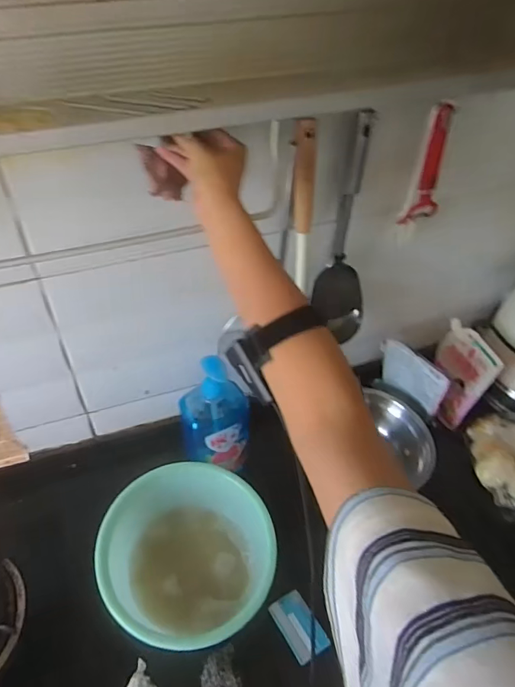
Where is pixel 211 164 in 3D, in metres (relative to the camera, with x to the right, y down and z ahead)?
(-0.046, -0.173, 0.432)

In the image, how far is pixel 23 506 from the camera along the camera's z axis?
848mm

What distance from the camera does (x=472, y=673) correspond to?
0.566 ft

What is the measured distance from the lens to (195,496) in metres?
0.75

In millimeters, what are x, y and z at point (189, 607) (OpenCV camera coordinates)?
(-109, 411, 701)

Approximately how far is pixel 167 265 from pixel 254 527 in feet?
1.49

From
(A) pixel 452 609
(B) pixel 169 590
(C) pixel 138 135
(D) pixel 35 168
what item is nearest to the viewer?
(A) pixel 452 609

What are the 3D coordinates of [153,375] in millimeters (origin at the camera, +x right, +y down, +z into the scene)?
(-197, 58, 825)

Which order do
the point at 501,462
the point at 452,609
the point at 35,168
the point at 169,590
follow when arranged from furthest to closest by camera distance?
the point at 501,462 > the point at 169,590 > the point at 35,168 > the point at 452,609

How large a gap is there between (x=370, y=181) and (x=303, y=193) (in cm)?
21.1

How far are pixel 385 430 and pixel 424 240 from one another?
42.0cm

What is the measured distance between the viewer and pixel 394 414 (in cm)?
93.0

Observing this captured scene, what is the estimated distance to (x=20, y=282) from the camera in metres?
0.58

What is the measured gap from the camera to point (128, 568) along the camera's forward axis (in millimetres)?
699

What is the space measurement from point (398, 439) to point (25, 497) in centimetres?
74.8

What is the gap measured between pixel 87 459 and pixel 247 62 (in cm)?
74.4

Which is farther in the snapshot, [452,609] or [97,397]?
[97,397]

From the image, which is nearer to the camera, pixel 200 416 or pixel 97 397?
pixel 200 416

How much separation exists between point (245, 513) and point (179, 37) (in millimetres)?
640

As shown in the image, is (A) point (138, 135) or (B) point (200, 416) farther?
(B) point (200, 416)

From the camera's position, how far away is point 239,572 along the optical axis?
2.420ft

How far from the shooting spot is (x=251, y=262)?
0.41 m

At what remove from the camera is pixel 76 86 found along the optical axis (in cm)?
43.8
